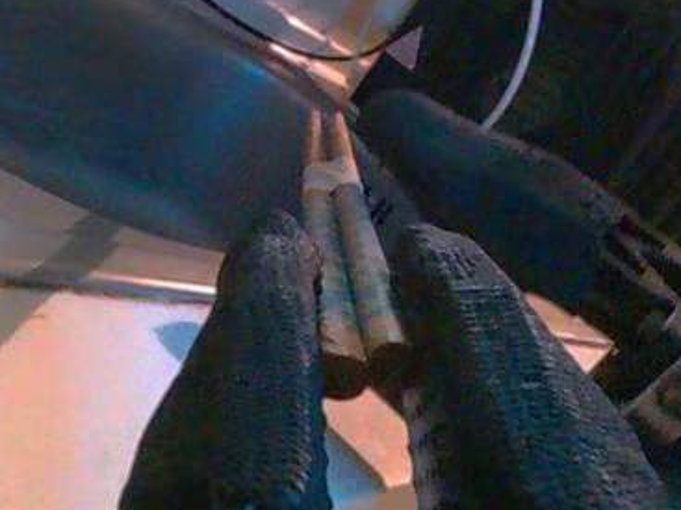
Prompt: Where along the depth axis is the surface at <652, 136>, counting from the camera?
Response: 599 millimetres

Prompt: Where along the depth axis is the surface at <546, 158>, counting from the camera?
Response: 147 millimetres

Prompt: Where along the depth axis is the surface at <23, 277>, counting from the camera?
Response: 173 millimetres

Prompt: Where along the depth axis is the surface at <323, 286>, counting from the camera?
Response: 95 millimetres

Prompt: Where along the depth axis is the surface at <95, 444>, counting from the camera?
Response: 151 millimetres

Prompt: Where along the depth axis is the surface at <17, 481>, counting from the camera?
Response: 132 millimetres

